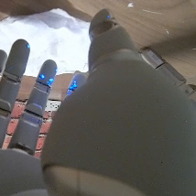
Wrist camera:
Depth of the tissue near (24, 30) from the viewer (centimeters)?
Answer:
17.4cm
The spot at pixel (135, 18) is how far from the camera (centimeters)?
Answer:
19.7cm
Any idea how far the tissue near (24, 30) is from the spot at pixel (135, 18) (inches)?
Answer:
3.9in
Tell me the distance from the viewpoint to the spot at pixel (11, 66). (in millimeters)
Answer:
120mm
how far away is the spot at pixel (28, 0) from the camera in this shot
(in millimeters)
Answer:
147mm
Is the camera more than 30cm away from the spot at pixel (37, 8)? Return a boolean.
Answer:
false
